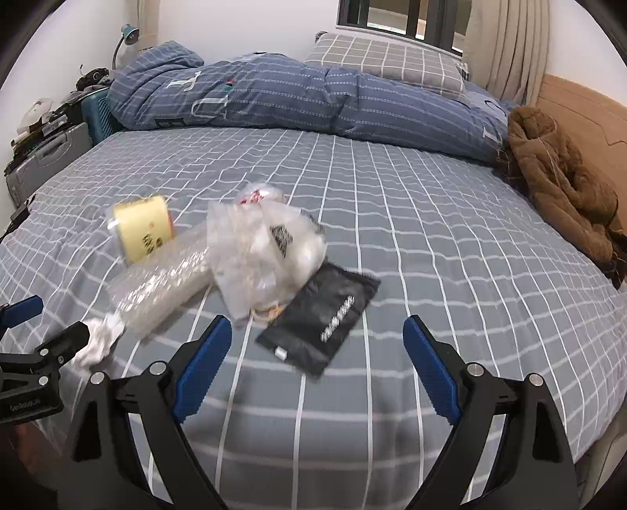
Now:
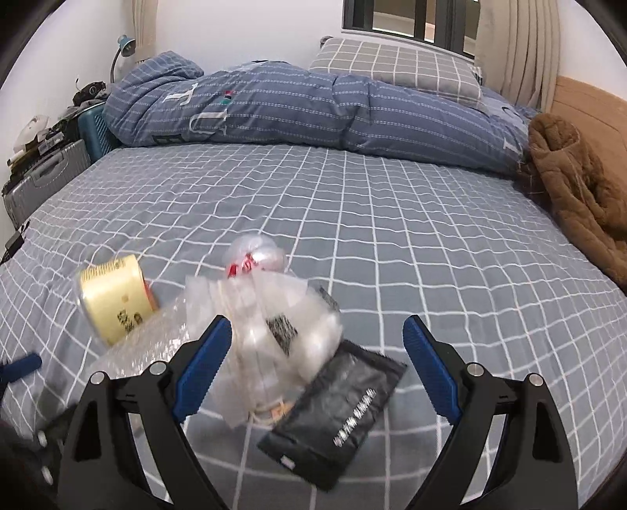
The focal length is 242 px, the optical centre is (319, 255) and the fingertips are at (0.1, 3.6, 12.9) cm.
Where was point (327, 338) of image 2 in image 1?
[314, 253]
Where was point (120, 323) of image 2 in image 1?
[144, 245]
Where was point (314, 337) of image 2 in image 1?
[305, 250]
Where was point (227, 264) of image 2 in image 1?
[238, 200]
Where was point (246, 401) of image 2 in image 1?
[248, 298]
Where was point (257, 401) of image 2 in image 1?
[257, 300]
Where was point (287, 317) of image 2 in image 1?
[286, 227]
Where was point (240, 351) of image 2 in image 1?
[247, 252]
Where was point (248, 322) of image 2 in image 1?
[255, 232]
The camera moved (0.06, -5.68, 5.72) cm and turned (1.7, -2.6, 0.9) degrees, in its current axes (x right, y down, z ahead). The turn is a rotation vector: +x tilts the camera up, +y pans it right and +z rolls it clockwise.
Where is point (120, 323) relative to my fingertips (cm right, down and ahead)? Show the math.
Same point in image 1: (144, 245)
Lens distortion: too large to triangulate
Depth by eye ≈ 14.1 cm
Right of the camera ≈ -16.2 cm
Down from the camera ≈ 5.5 cm
Offset = (right, down, depth) - fingertips = (-16.2, 5.5, 14.1) - (0.1, 3.6, 12.9) = (-16.3, 1.9, 1.2) cm
Between the fingers? no
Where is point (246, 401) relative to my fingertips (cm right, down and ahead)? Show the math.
Same point in image 1: (248, 298)
Lens distortion: too large to triangulate
Depth by eye ≈ 13.8 cm
Right of the camera ≈ -5.0 cm
Down from the camera ≈ 10.0 cm
Offset = (right, down, depth) - fingertips = (-5.0, 10.0, 13.8) - (0.1, 3.6, 12.9) = (-5.1, 6.4, 0.9) cm
Between the fingers? no
